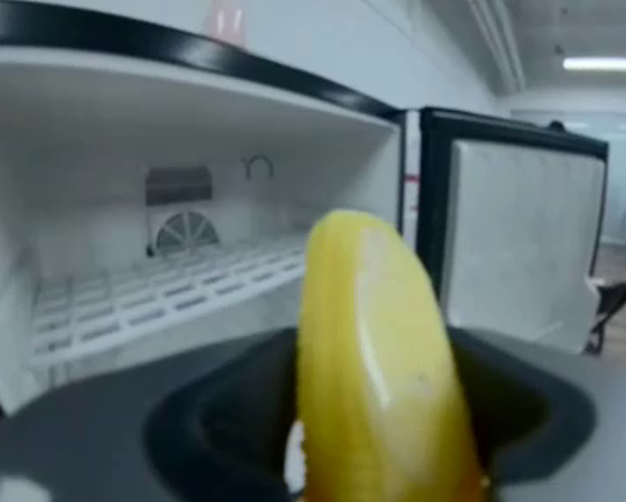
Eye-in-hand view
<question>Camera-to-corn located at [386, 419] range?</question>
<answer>Roughly 6.9 cm.</answer>
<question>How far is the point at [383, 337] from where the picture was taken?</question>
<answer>Roughly 7.9 cm.</answer>
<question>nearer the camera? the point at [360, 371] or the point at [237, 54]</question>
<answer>The point at [360, 371].</answer>
